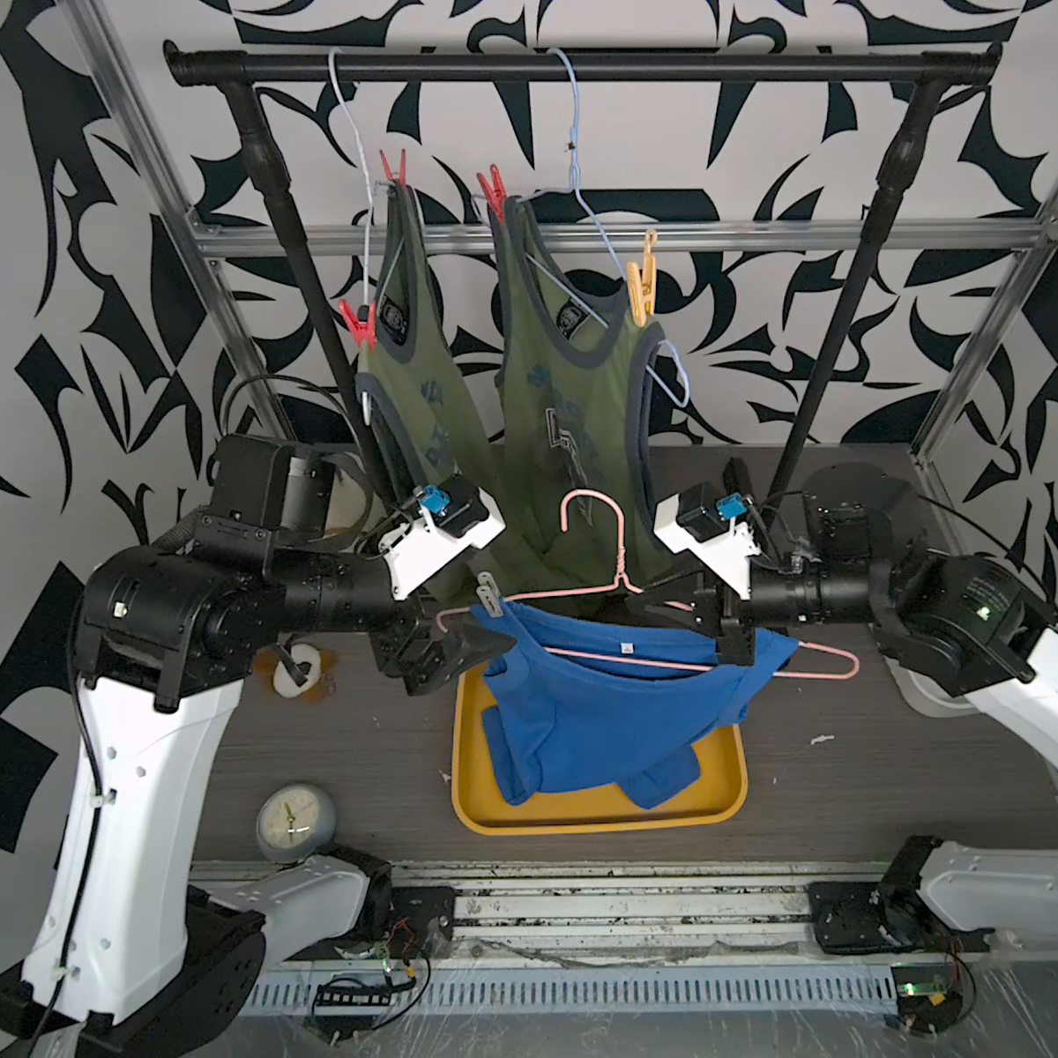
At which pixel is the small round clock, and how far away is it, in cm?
(294, 823), 78.9 cm
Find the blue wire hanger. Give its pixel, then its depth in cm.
(668, 367), 116.2 cm
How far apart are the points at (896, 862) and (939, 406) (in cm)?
80.3
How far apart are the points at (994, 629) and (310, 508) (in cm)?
43.8
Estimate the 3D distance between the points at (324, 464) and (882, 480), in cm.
36.1
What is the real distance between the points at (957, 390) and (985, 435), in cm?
9.3
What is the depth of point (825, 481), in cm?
45.7
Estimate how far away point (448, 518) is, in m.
0.44
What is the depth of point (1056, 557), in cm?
94.5
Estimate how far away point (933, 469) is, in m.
1.27
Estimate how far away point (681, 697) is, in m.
0.64
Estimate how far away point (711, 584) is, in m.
0.51
